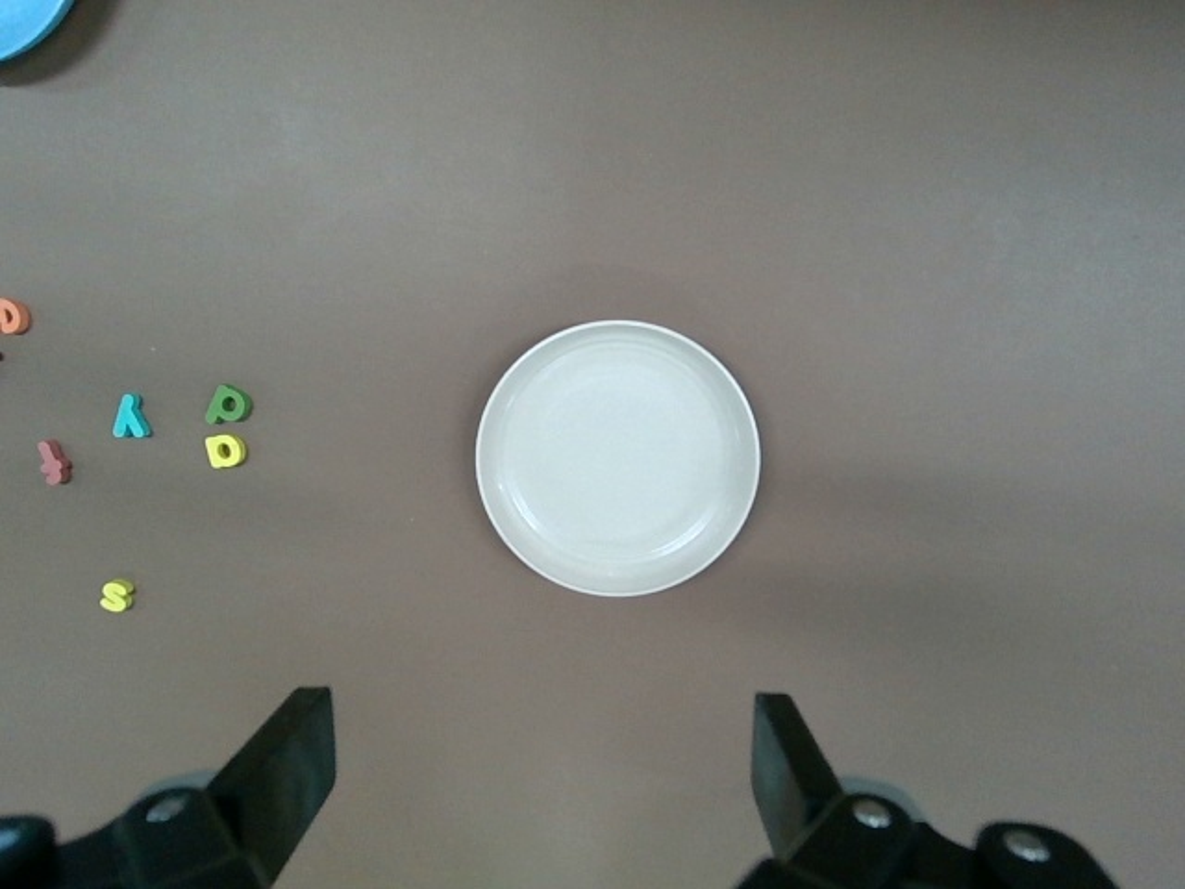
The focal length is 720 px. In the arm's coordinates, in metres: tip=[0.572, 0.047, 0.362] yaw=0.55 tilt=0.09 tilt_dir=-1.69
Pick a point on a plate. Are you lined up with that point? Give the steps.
Plate: at (619, 449)
Where the gripper would land: (604, 438)
Error right in the picture ~ 0.011 m
Error up in the picture ~ -0.008 m
Picture right, in the arm's axes = (cos(yaw), sin(yaw)) = (cos(0.55), sin(0.55)) = (0.853, 0.523)
Picture up, in the arm's axes = (-sin(yaw), cos(yaw)) = (-0.523, 0.853)
Move = error right * picture right + error up * picture up = 0.011 * (0.853, 0.523) + (-0.008) * (-0.523, 0.853) = (0.014, -0.001) m
Goal = tip + move = (0.572, 0.047) + (0.014, -0.001) = (0.586, 0.046) m
Distance to move = sqrt(0.014**2 + (-0.001)**2) = 0.014 m
Lined up (within 0.02 m)? 0.014 < 0.02, so yes
